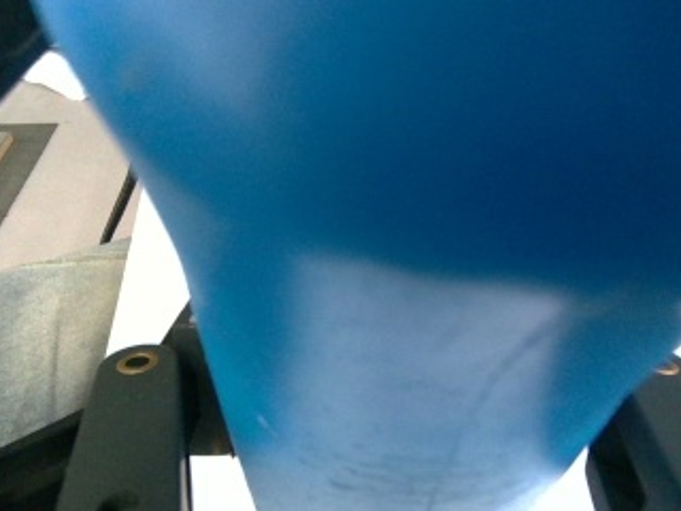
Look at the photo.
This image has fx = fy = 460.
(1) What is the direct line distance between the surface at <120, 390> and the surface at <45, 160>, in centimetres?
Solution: approximately 158.6 cm
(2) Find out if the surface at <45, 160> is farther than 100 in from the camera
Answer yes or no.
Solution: no
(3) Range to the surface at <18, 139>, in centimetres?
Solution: approximately 142.0 cm
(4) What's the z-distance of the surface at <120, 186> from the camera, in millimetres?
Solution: approximately 1302 mm
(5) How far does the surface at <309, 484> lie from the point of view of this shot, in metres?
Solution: approximately 0.076 m
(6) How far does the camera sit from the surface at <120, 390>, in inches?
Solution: approximately 2.7 in
